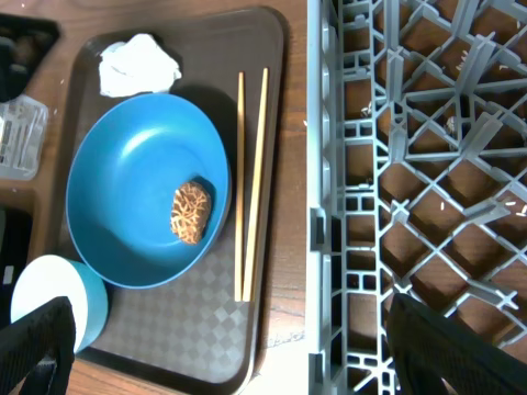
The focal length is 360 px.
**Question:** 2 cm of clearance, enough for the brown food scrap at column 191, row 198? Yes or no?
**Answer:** no

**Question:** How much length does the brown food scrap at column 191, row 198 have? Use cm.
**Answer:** 6.2 cm or so.

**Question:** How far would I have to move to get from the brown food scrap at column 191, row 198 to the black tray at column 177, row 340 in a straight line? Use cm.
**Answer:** Around 15.3 cm.

